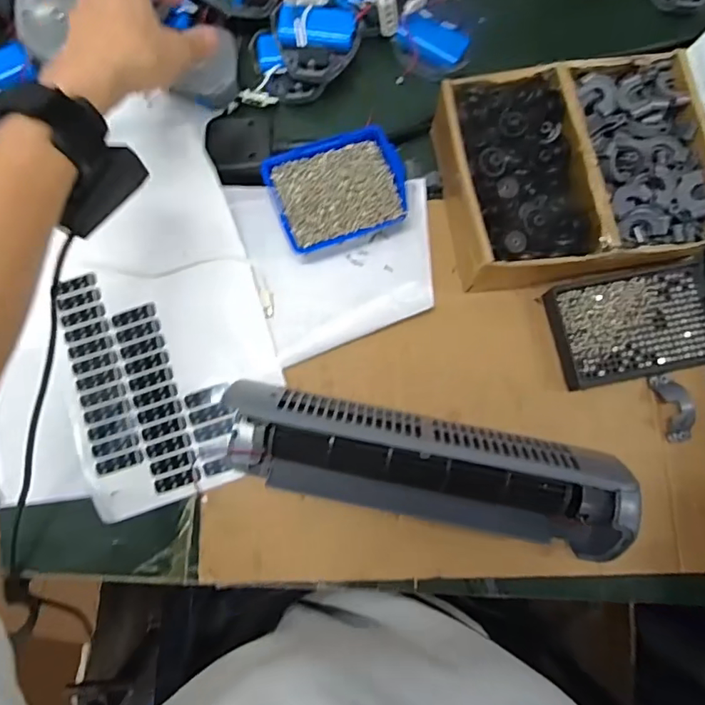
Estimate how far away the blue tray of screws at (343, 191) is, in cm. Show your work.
Edges: (275, 210), (405, 168)
Actual size ≈ 11.7 cm
Size in pixels = √((405 − 275)² + (210 − 168)²) = 137 px
Focal length ≈ 520 px
Depth = focal length × actual size / size in pixels = 520 × 11.7 / 137 = 44.4 cm
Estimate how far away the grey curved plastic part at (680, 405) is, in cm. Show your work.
Edges: (664, 374), (687, 440)
Actual size ≈ 5.9 cm
Size in pixels = √((687 − 664)² + (440 − 374)²) = 70 px
Depth = focal length × actual size / size in pixels = 520 × 5.9 / 70 = 43.8 cm
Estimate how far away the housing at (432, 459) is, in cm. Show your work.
Edges: (234, 420), (642, 515)
Actual size ≈ 32.5 cm
Size in pixels = √((642 − 234)² + (515 − 420)²) = 419 px
Depth = focal length × actual size / size in pixels = 520 × 32.5 / 419 = 40.3 cm
